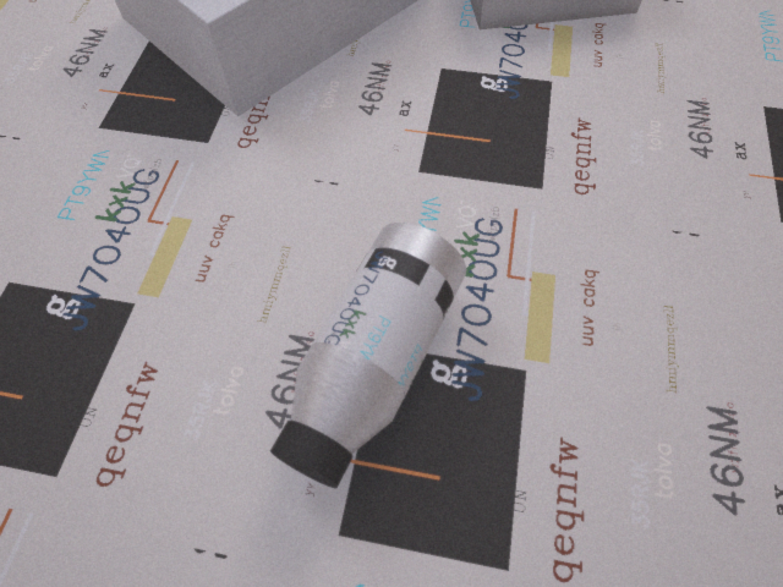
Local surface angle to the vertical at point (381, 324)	78 degrees
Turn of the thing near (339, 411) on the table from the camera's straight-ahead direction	28 degrees
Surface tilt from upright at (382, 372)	54 degrees
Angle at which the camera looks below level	61 degrees
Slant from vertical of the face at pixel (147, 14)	0 degrees
